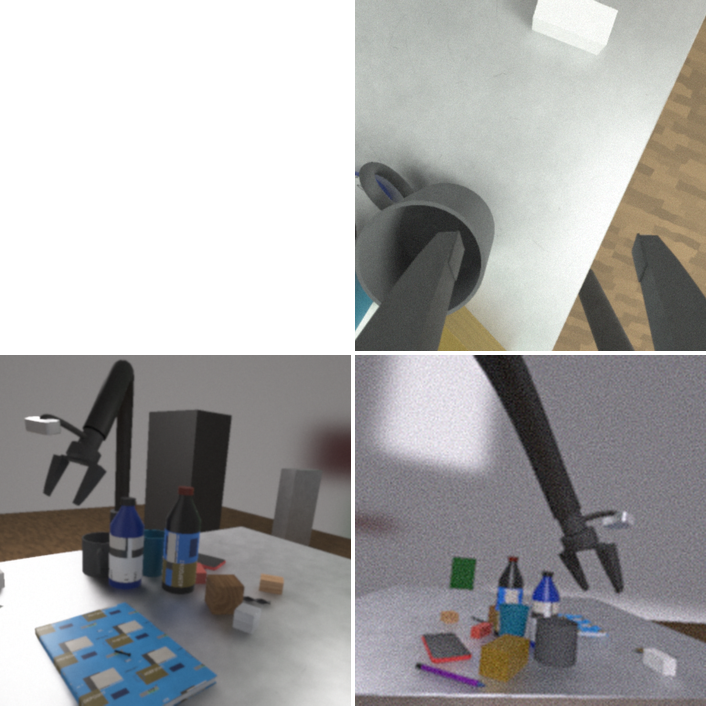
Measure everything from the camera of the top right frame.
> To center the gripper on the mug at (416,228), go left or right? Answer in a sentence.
To center on the mug at (416,228), the arm must translate left.
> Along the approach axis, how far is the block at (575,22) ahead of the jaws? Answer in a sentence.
The fingertips would draw level with the block at (575,22) after a forward move of 17.8 cm.
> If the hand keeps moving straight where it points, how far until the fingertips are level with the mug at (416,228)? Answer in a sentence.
Depth-wise, along the approach, the mug at (416,228) lies in front of the fingers by 9.8 cm.
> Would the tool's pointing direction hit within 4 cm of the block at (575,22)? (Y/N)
N
